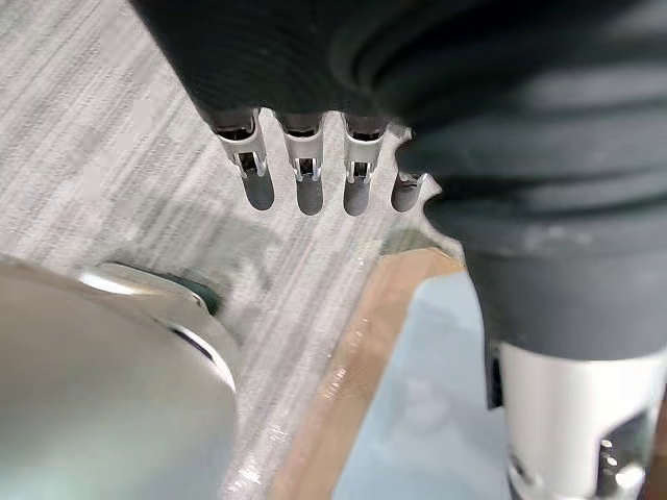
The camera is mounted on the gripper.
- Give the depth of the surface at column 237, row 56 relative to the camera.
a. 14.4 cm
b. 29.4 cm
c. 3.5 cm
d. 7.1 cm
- d
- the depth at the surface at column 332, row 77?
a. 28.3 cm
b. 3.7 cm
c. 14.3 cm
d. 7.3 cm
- d
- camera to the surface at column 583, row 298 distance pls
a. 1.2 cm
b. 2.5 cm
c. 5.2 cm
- c
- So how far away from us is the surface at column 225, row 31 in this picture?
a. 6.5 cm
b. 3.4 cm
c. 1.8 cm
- a
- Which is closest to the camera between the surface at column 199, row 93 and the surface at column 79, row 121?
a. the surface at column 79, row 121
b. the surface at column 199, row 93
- b
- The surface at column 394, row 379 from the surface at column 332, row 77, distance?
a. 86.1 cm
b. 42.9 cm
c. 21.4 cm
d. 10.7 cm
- b
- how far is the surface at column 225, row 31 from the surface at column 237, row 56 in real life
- 0.6 cm
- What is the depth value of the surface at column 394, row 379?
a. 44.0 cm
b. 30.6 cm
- a
